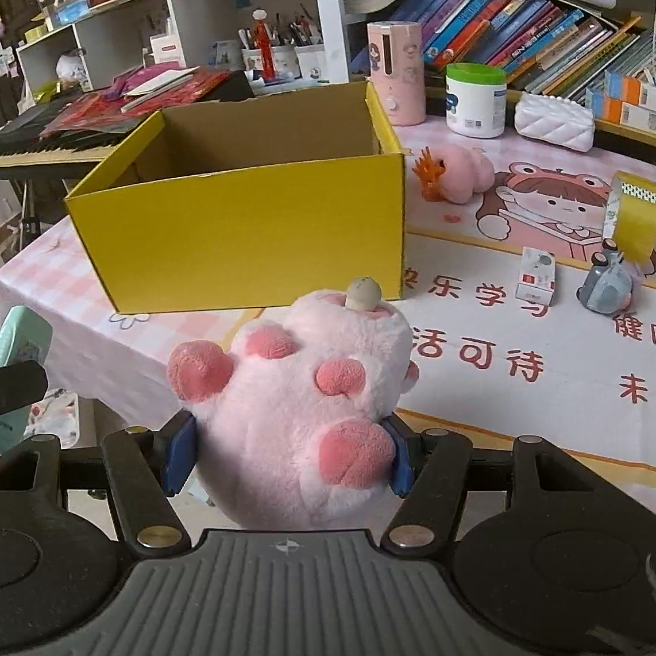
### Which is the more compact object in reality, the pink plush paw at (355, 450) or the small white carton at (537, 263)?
the pink plush paw

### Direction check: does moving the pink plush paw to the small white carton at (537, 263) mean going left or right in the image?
right

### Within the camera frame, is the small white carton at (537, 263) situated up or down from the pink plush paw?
up

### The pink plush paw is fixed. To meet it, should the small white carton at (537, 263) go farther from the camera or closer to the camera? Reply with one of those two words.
closer

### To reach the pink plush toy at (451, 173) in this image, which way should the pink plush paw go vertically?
up

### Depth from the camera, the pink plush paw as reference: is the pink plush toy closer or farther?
farther

